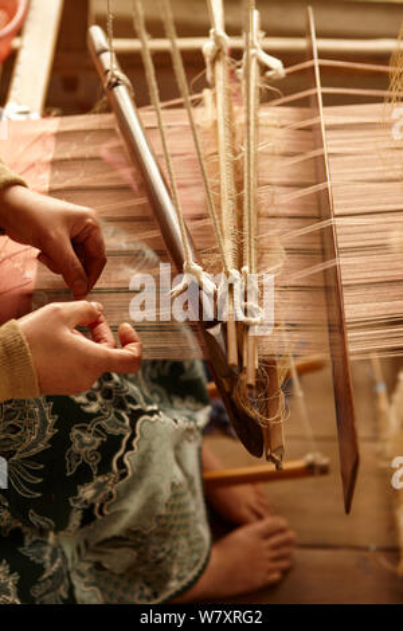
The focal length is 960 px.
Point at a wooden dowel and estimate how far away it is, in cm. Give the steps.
Location: (266, 473)
Edges: (203, 479), (328, 466)
Apparent size = √((328 - 203)² + (479 - 466)²) = 126 px
Real size ≈ 20.5 cm
Distance from the camera = focal length × real size / apparent size = 960 × 20.5 / 126 = 156.2 cm
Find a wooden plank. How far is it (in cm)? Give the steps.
Location: (336, 297)
Edges: (308, 11), (348, 510)
Apparent size = √((348 - 308)² + (510 - 11)²) = 501 px
Real size ≈ 50.8 cm
Distance from the camera = focal length × real size / apparent size = 960 × 50.8 / 501 = 97.3 cm
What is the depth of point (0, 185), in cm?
112.4
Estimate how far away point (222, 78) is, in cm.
125.8
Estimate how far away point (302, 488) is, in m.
1.739
